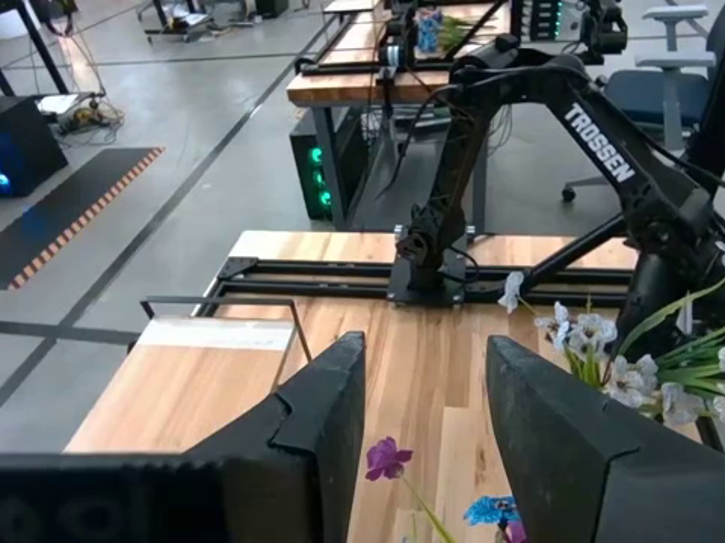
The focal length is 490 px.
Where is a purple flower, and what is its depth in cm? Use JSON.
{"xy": [387, 459], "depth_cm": 35.3}
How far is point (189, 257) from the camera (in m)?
2.403
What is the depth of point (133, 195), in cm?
290.0
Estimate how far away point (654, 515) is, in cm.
5.0
